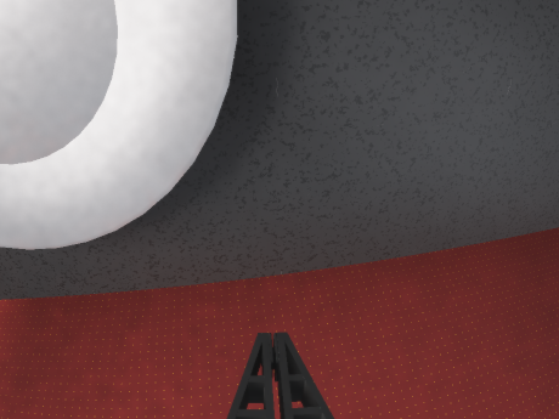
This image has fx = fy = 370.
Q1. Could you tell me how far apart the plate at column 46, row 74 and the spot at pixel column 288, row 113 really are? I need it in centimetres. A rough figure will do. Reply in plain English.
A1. Somewhere around 13cm.

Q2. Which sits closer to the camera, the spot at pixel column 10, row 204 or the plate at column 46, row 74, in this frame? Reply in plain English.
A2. The plate at column 46, row 74 is the nearer one.

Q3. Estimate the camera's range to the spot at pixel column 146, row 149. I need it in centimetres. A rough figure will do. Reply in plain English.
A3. 18cm.

